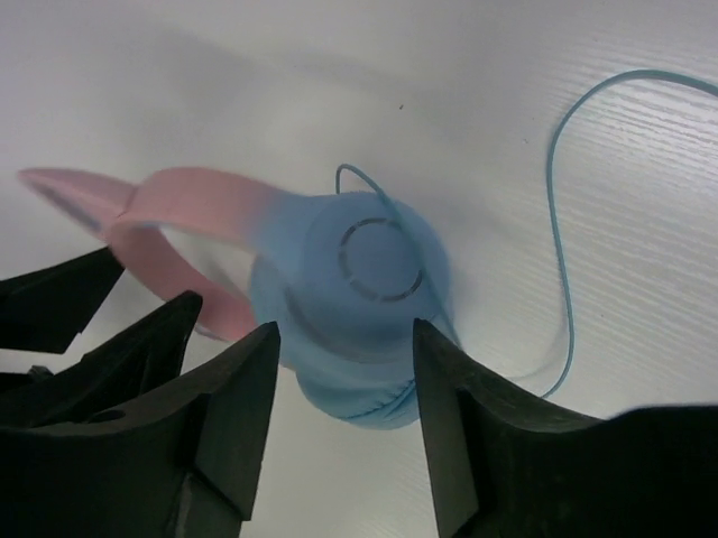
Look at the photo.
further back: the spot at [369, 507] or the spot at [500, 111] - The spot at [369, 507]
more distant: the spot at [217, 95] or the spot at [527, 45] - The spot at [217, 95]
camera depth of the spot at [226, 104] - 301 millimeters
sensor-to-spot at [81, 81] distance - 346 millimeters
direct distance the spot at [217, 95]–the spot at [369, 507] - 313 millimeters
